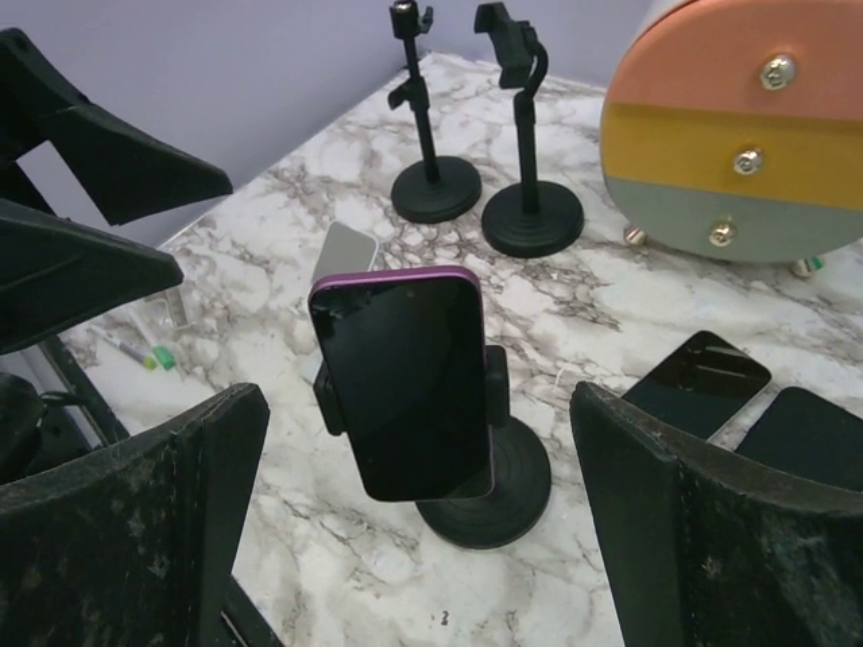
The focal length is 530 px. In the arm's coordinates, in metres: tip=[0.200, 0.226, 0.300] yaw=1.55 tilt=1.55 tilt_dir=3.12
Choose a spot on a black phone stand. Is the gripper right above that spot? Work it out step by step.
Black phone stand: at (487, 522)
Where the gripper would land: (505, 608)
Error right in the picture ≈ -0.007 m
Error up in the picture ≈ 0.057 m
Picture right, in the arm's axes = (cos(yaw), sin(yaw)) = (cos(1.55), sin(1.55)) = (0.021, 1.000)
Picture up, in the arm's axes = (-sin(yaw), cos(yaw)) = (-1.000, 0.021)
Move = error right · picture right + error up · picture up = -0.007 · (0.021, 1.000) + 0.057 · (-1.000, 0.021) = (-0.057, -0.006) m
Target = tip + move = (0.200, 0.226) + (-0.057, -0.006) = (0.143, 0.220) m
Length of the move = √((-0.057)² + (-0.006)²) = 0.057 m
Lined up (within 0.02 m)? 0.057 ≥ 0.02, so no
